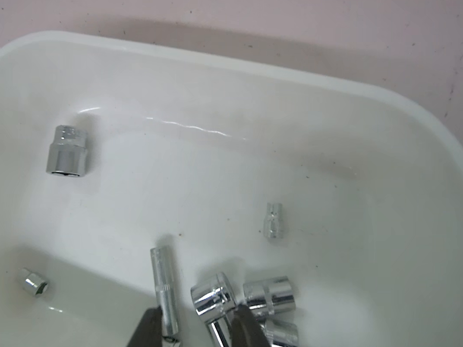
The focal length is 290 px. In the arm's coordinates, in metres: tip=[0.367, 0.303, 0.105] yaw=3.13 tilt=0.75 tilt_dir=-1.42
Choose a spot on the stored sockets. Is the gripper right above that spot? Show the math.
Stored sockets: at (269, 294)
Where the gripper would land: (213, 289)
Offset right in the picture ≈ 0.032 m
Offset up in the picture ≈ -0.001 m
Picture right, in the arm's axes = (cos(yaw), sin(yaw)) = (cos(3.13), sin(3.13)) = (-1.000, 0.012)
Picture up, in the arm's axes = (-sin(yaw), cos(yaw)) = (-0.012, -1.000)
Move = offset right * picture right + offset up * picture up = 0.032 * (-1.000, 0.012) + (-0.001) * (-0.012, -1.000) = (-0.032, 0.001) m
New position = tip + move = (0.367, 0.303) + (-0.032, 0.001) = (0.335, 0.304) m
Distance to move = sqrt((-0.032)^2 + 0.001^2) = 0.032 m
Lined up (within 0.02 m)? 0.032 >= 0.02, so no
